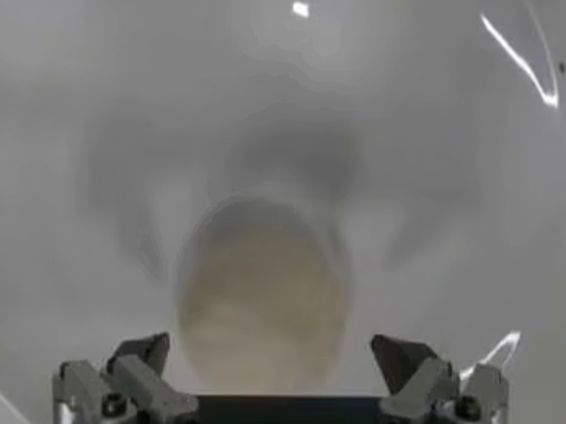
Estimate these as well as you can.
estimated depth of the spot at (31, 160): 240 millimetres
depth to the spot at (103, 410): 137 millimetres
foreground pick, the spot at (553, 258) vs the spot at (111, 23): the spot at (111, 23)
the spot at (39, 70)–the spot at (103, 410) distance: 167 millimetres
